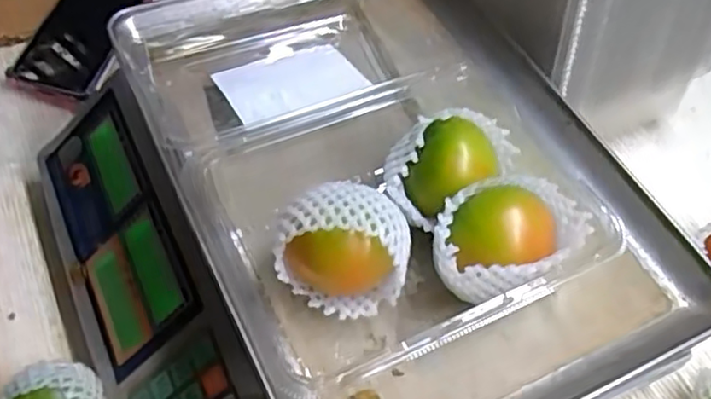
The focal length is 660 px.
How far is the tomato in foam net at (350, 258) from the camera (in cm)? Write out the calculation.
Opposite edges: (341, 181), (341, 319)
Actual span ≈ 6.6 cm
Span in the image = 319 - 181 = 138 px
Depth = focal length * actual span / span in the image = 660 * 6.6 / 138 = 31.6 cm
